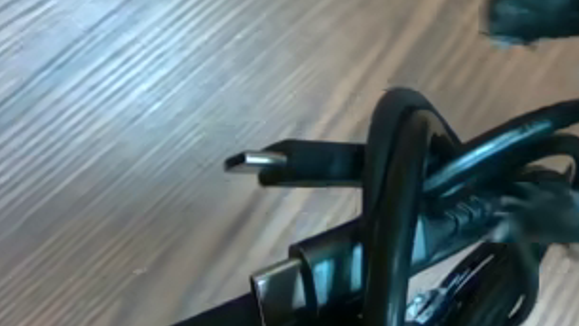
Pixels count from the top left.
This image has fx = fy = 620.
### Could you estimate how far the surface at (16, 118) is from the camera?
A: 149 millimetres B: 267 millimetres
B: 267 millimetres

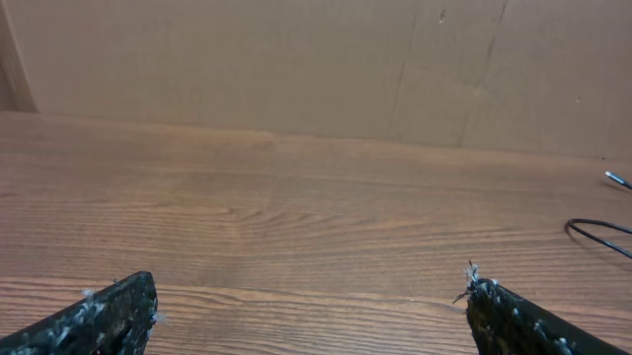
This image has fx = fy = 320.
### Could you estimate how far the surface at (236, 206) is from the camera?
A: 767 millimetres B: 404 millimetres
B: 404 millimetres

